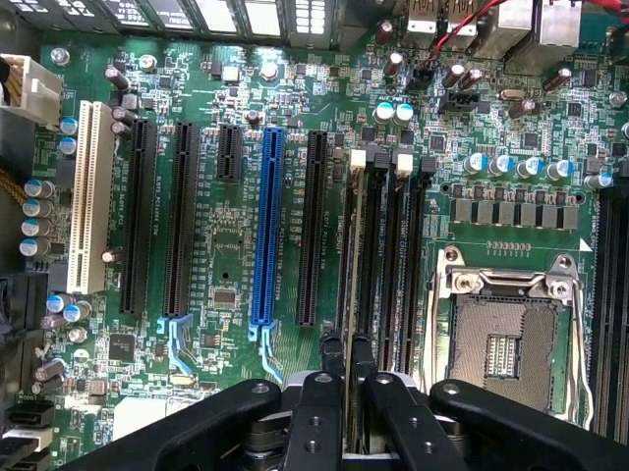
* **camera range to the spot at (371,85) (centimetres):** 19
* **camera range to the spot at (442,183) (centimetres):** 19
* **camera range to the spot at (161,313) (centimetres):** 18
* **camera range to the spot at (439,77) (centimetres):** 19
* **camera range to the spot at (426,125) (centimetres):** 19
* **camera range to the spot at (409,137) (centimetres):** 19
